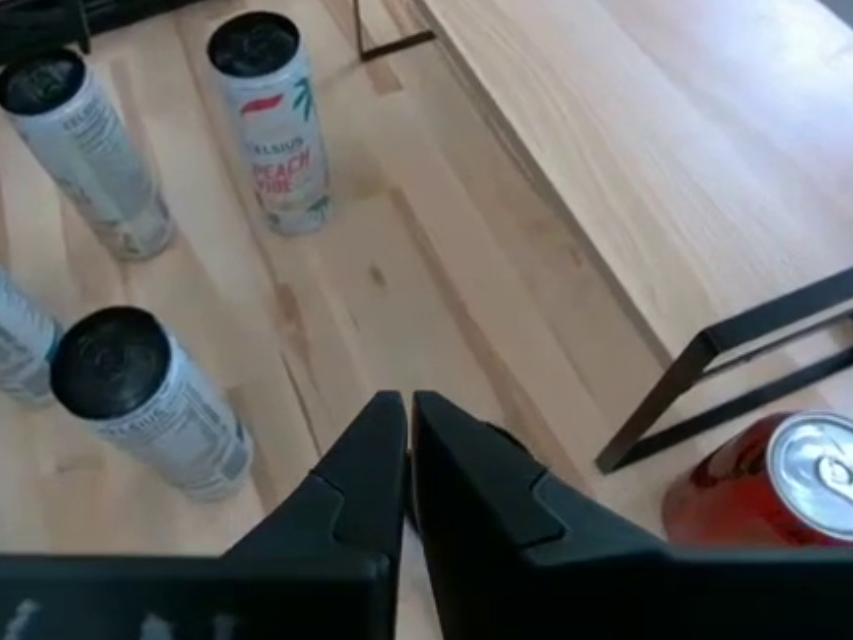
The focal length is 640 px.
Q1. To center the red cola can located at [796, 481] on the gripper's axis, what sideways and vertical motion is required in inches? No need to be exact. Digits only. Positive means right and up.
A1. 7, -4

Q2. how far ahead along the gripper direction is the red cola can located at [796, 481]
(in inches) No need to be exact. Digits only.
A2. 5

